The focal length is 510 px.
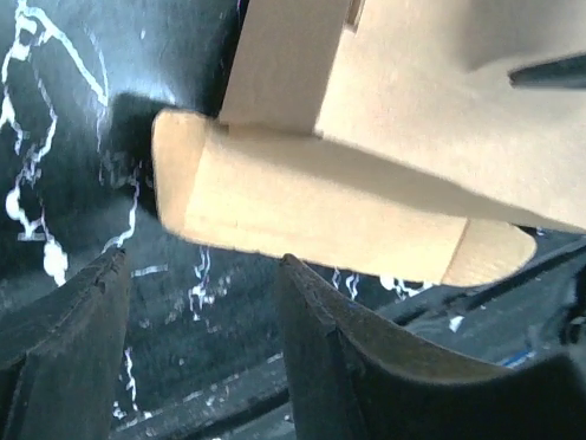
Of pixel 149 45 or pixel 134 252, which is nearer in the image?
pixel 149 45

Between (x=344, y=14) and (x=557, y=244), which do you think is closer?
(x=344, y=14)

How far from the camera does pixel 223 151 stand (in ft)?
0.647

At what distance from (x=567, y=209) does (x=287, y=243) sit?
119 mm

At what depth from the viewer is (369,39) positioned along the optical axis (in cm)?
14.9

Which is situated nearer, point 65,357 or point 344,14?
point 65,357

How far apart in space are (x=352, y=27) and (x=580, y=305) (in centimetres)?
36.1

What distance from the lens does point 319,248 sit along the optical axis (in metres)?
0.245

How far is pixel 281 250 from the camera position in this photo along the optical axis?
9.11 inches

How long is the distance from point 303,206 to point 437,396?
182 mm

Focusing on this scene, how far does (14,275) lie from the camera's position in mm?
170

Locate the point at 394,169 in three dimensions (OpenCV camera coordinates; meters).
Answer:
(0.033, -0.017, 0.180)

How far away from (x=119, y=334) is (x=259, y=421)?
167 millimetres

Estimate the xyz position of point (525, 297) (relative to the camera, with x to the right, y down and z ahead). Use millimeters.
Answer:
(158, 53, 385)

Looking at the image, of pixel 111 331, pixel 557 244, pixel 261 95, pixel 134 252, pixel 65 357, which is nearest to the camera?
pixel 65 357

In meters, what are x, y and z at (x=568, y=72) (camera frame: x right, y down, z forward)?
(0.076, -0.042, 0.155)

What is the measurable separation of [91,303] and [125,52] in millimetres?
103

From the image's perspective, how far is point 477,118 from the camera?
18.7 centimetres

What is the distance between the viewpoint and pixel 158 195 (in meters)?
0.187

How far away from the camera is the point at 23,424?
6.1 centimetres

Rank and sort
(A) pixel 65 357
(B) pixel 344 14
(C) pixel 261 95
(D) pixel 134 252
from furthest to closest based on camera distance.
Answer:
1. (D) pixel 134 252
2. (C) pixel 261 95
3. (B) pixel 344 14
4. (A) pixel 65 357

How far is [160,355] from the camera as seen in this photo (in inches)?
8.64

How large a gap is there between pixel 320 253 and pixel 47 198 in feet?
0.420
